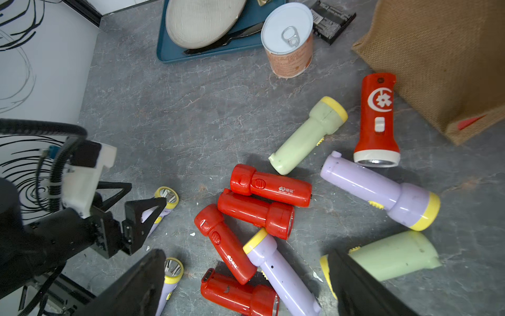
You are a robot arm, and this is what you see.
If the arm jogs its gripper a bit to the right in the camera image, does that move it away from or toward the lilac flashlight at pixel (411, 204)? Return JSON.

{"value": "toward"}

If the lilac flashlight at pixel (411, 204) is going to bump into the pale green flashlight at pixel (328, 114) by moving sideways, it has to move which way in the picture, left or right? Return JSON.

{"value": "left"}

